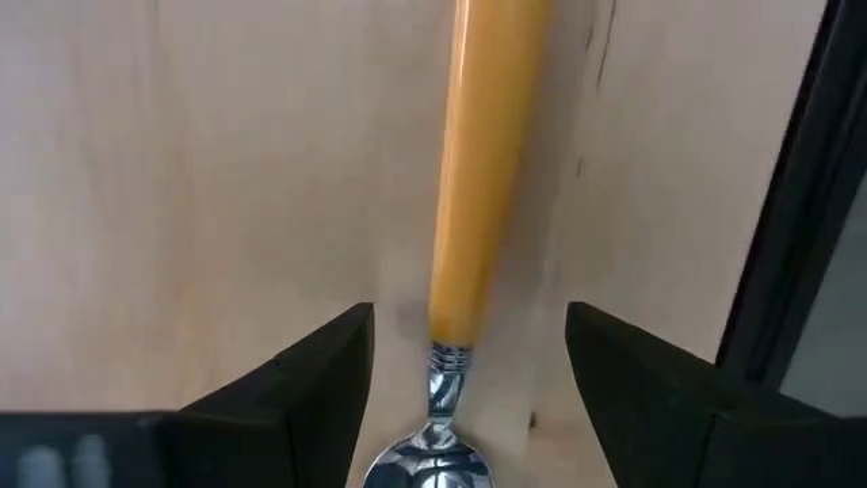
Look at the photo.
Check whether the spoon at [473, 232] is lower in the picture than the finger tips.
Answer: no
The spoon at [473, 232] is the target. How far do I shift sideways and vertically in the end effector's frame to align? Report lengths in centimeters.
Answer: 0.1 to the left and 2.1 up
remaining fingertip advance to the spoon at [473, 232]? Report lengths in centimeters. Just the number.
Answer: 0.8
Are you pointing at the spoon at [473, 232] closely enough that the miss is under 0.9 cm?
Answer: no
